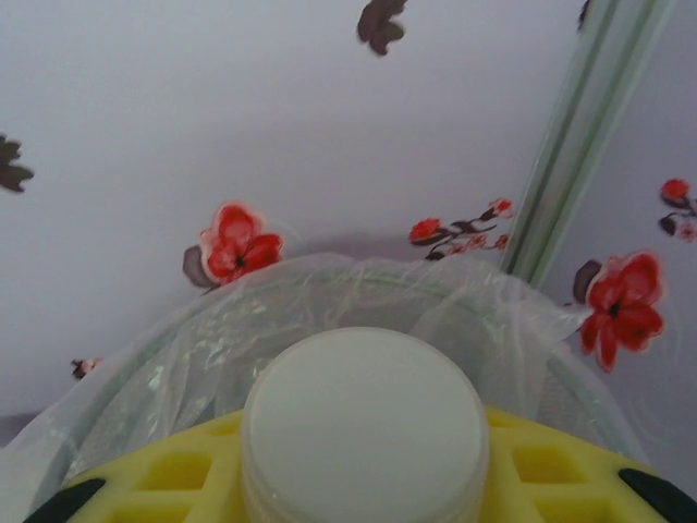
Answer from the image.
The spot at (528,148) to the white-capped bottle located at (365,420), how far (centimeters)? Answer in JSON.

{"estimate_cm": 35.8}

The spot at (664,221) to the spot at (555,171), how far (centimeters)? Answer in JSON.

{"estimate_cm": 9.3}

The spot at (438,65) to the spot at (92,17), how far (centimeters)? Answer in JSON.

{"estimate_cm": 21.9}

The spot at (85,284) to the spot at (76,282), how far (centimeters)? Answer in JSON.

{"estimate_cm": 0.7}

I'd like the distance from the camera to the spot at (438,65). Use centimeters. Answer in JSON.

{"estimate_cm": 30.1}

How far away does the white-capped bottle located at (365,420) sit from the point where this was shot (centimeters)? Answer in JSON.

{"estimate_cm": 6.5}

